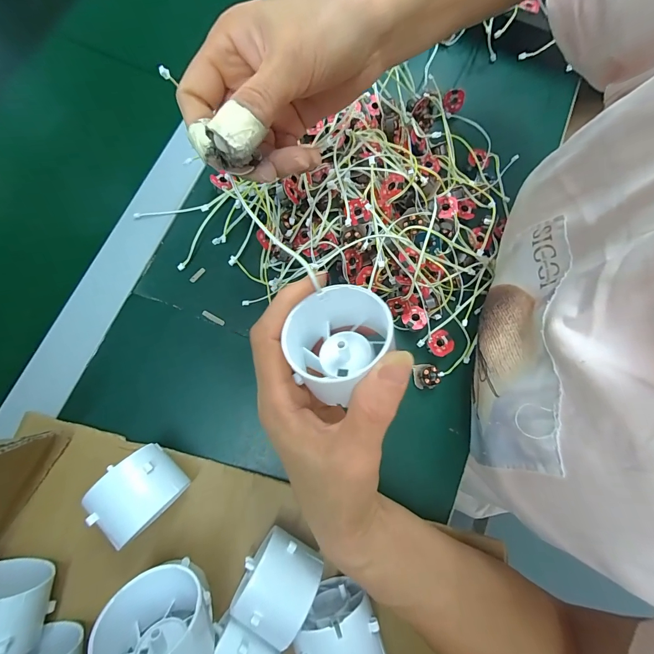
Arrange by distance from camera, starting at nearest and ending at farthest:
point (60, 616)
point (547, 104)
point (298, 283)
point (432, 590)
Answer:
1. point (298, 283)
2. point (432, 590)
3. point (60, 616)
4. point (547, 104)

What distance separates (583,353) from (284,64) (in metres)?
0.187

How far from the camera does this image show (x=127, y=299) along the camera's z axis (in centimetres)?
26.8

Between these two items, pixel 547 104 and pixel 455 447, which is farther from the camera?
pixel 547 104

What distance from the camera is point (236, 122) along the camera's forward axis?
155 millimetres

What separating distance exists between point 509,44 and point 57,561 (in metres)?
0.582

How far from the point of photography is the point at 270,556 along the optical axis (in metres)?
0.195

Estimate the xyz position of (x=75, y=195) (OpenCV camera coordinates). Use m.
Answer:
(-0.366, -0.191, 0.490)

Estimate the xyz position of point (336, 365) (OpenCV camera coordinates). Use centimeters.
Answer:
(0.4, 1.9, 17.3)

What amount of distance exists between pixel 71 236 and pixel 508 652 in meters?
0.657

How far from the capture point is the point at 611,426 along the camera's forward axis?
0.142 metres

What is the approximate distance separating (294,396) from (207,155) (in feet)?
0.412

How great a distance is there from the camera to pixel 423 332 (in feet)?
0.913

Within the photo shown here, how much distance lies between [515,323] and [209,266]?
0.229m

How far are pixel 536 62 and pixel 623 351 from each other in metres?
0.350

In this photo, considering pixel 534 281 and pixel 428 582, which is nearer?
pixel 428 582

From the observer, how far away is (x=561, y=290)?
0.187m

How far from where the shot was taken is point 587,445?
5.94 inches

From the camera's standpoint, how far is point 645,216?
0.527ft

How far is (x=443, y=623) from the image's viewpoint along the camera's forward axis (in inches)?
7.20

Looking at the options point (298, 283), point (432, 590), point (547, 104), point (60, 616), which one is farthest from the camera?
point (547, 104)

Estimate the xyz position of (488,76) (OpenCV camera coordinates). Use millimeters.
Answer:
(168, -262, 366)

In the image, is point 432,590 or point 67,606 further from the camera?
point 67,606
